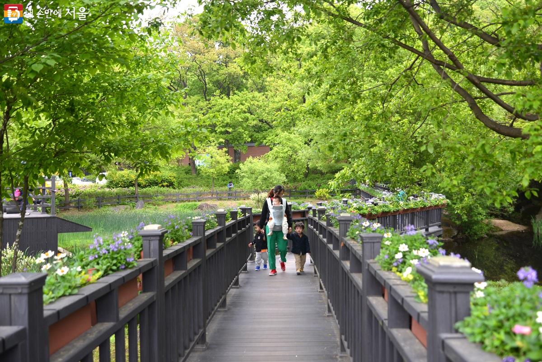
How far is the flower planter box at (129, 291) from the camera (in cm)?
312.5
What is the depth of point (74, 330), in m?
2.266
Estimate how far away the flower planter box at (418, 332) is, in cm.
235.4
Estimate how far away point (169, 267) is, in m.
4.125
